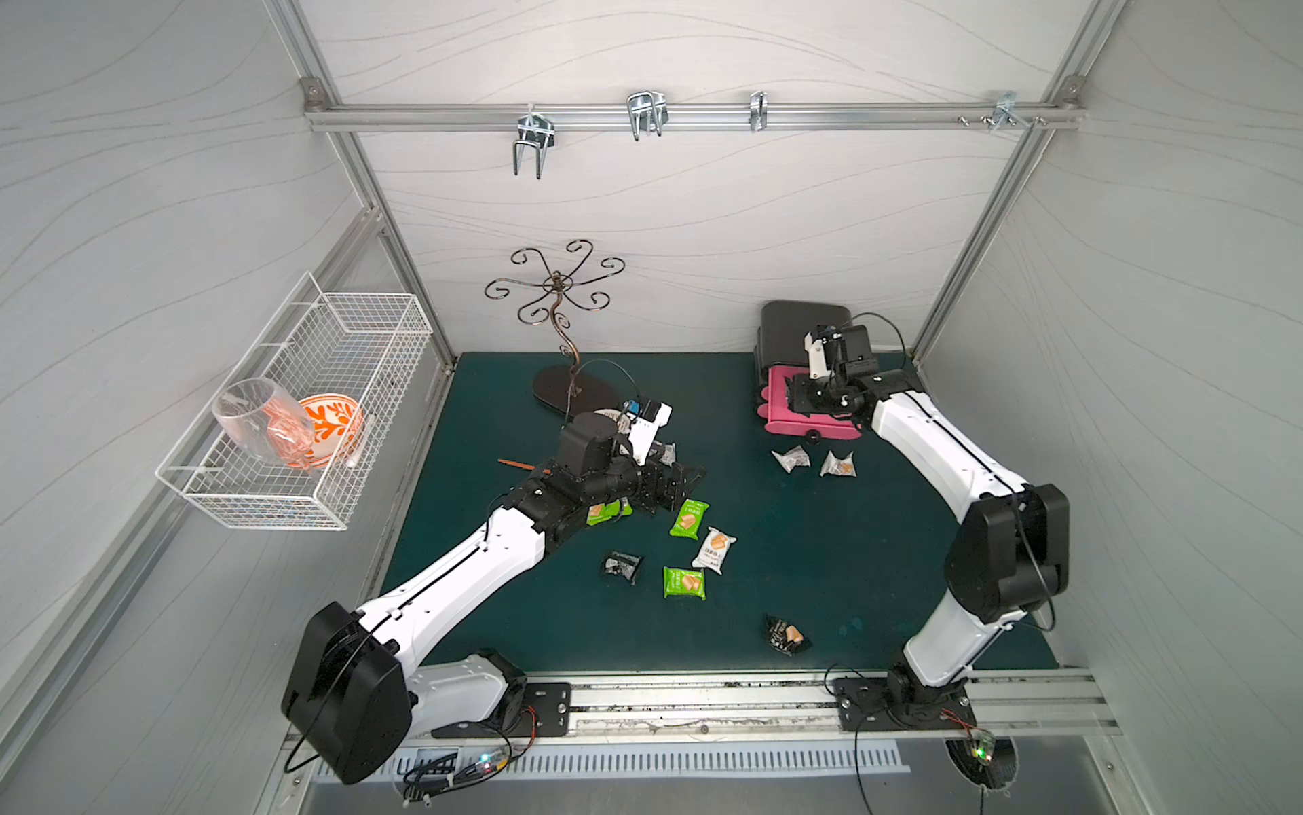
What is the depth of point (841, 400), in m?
0.68
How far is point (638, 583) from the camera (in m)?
0.87
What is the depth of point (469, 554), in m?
0.50
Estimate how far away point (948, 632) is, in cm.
58.0
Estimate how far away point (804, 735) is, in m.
0.74
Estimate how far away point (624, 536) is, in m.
0.96
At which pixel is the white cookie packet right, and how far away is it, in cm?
(844, 466), 100.7 cm
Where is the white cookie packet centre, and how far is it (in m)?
(712, 553), 0.899 m
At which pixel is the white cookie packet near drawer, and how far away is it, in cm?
(797, 456), 102.0 cm
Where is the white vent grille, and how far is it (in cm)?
(421, 763), 73.2 cm
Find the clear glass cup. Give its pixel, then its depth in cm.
(250, 411), 49.3 cm
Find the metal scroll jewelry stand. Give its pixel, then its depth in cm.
(573, 387), 114.5 cm
